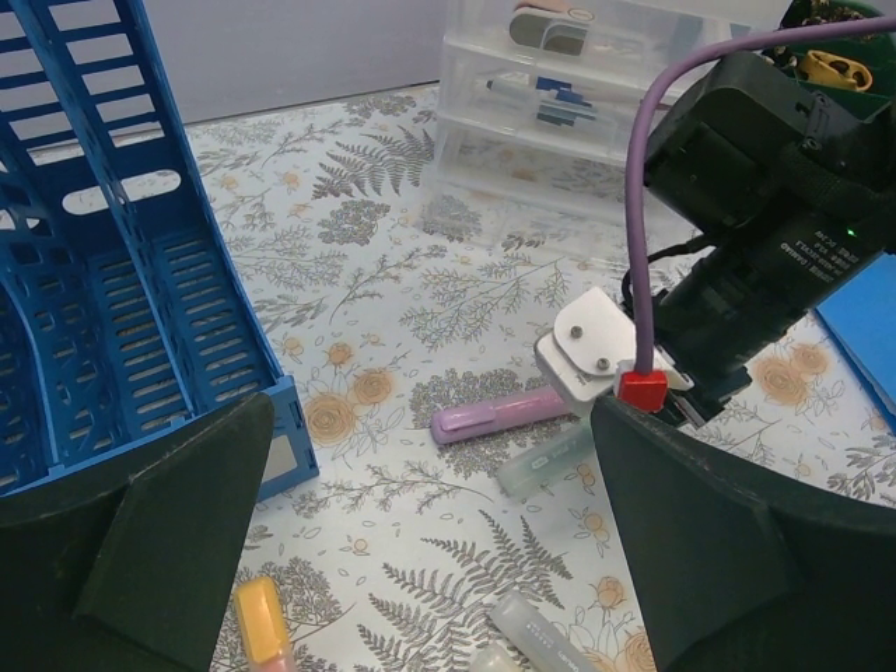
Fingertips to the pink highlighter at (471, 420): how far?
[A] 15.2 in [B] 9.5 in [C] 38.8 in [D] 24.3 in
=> [B] 9.5 in
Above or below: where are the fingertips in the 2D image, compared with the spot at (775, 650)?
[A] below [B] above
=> [B] above
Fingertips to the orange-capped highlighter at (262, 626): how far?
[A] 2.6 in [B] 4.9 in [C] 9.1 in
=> [C] 9.1 in
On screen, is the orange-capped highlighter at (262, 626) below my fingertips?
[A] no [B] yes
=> [B] yes
